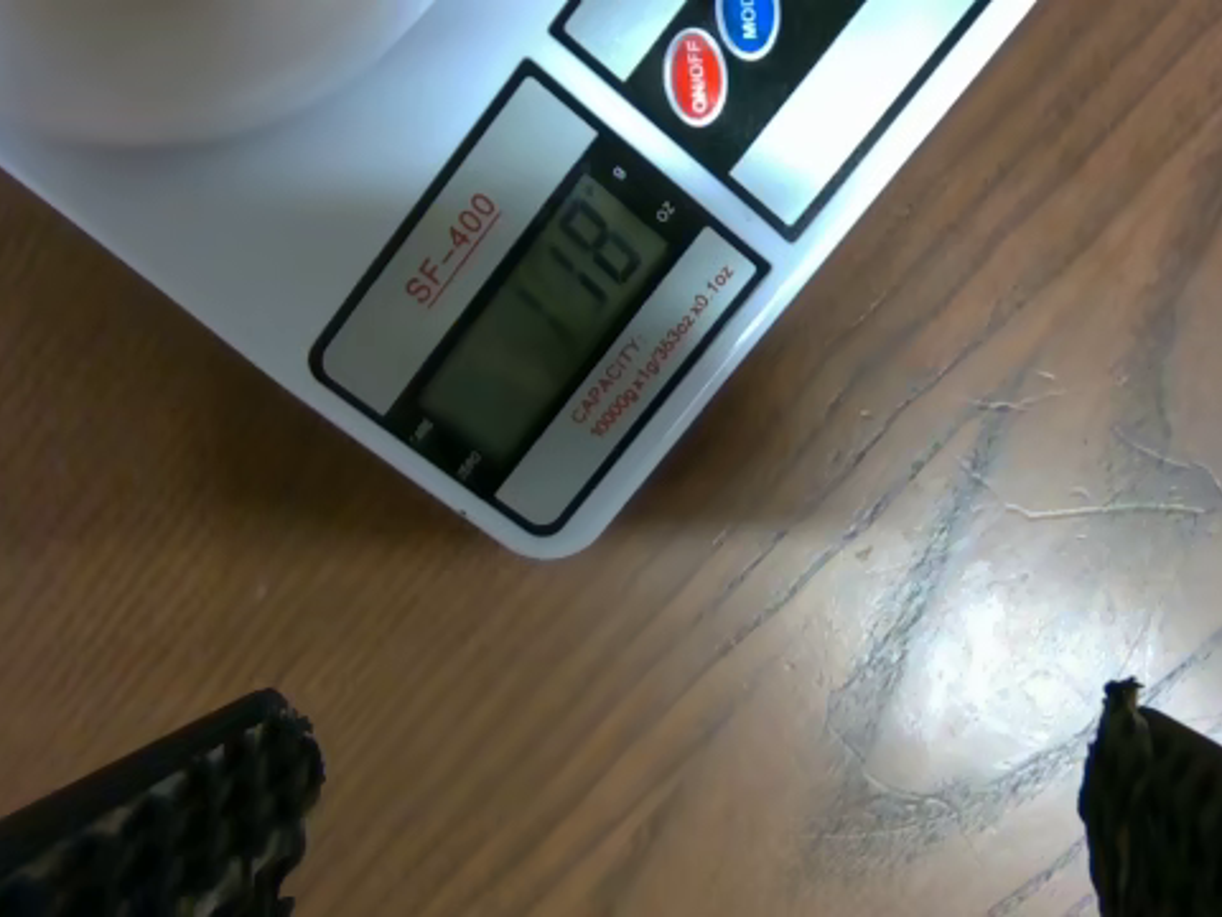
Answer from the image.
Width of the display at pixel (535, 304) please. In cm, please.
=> 2.0 centimeters
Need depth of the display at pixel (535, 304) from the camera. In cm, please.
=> 15.1 centimeters
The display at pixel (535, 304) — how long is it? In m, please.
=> 0.051 meters
